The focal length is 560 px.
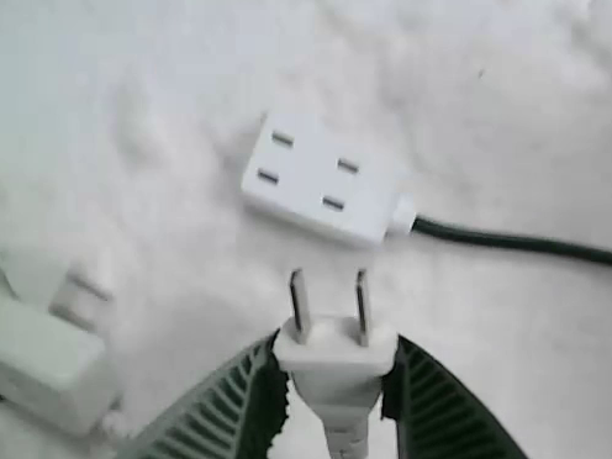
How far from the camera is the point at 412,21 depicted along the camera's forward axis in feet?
0.598

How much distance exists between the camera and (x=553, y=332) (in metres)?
0.173

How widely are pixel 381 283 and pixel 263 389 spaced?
0.253ft

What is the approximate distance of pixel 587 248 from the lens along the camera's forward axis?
0.171 meters

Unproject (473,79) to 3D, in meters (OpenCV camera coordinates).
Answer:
(0.052, -0.047, 0.176)

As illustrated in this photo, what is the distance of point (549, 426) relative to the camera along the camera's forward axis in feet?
0.567

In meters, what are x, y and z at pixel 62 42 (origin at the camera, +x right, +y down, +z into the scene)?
(-0.088, -0.068, 0.209)

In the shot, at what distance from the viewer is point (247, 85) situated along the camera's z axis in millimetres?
195

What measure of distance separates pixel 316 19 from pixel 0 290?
0.146 meters

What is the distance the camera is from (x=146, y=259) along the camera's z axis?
7.67 inches

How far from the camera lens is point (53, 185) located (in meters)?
0.206

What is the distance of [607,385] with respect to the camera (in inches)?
6.73

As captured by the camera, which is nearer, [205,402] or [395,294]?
[205,402]

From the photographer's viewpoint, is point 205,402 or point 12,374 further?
point 12,374

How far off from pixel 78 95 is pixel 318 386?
0.484 feet

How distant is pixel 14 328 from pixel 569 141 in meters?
0.183

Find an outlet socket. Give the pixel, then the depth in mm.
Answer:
(322,181), 181 mm

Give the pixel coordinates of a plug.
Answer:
[330,369]
